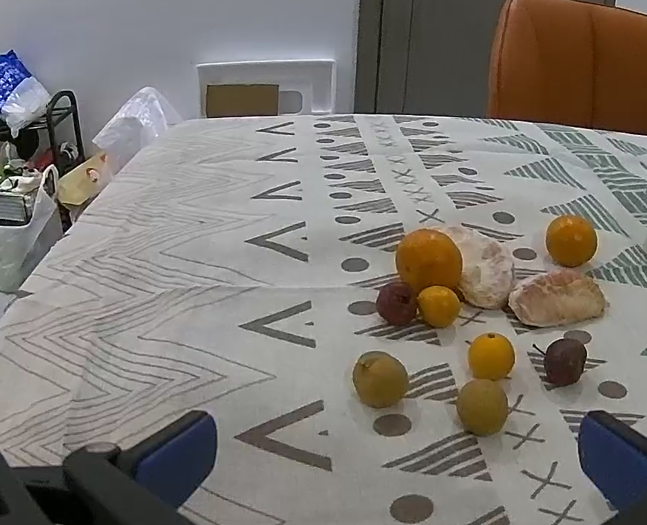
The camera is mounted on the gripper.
Q: What's the distance to point x=602, y=293 from the camera position, in mm? No need to be exact. Don't use digits.
A: three hundred twenty-nine millimetres
Q: Please tell me the depth of point x=135, y=394 as seen from the camera. (Unit: mm) No need to be exact. Don't use digits.
A: two hundred seventy-one millimetres
Q: please estimate depth for point x=213, y=203
(Unit: mm) No need to be exact. Don't use digits.
A: four hundred fifty-one millimetres
Q: How far from point x=157, y=291 is point x=593, y=164, in mm? No need to be exact. Don't use digits.
A: four hundred forty-five millimetres
Q: I want to know how far point x=131, y=220 is from point x=602, y=293. (Unit: mm) No need to be exact. Don't use digits.
A: three hundred fifty-eight millimetres
